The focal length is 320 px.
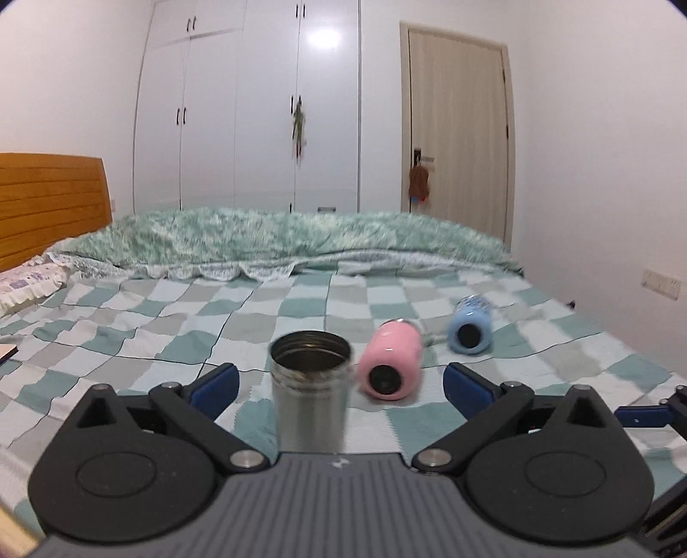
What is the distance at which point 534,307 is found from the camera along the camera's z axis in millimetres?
679

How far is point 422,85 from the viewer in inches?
78.31

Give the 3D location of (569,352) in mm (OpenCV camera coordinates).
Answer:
(420, 121, 477)

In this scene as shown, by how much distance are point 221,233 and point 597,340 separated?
1209mm

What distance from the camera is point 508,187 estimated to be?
2.235m

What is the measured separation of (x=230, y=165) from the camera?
2.095 metres

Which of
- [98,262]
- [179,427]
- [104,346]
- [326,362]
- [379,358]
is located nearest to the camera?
[179,427]

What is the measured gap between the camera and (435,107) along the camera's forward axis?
6.701ft

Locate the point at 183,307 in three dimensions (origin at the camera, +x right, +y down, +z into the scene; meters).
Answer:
(-0.381, 0.050, 0.707)

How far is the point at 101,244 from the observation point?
1020 millimetres

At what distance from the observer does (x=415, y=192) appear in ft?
7.180

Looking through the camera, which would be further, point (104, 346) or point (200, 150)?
point (200, 150)

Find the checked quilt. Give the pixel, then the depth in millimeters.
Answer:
[206,317], 646 millimeters

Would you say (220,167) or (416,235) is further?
(220,167)

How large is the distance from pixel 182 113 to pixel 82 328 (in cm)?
207.7

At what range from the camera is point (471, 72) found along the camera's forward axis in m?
1.960

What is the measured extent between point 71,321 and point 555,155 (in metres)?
2.613

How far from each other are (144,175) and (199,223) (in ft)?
4.773

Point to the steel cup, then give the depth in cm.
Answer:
(310, 392), 21.8 cm
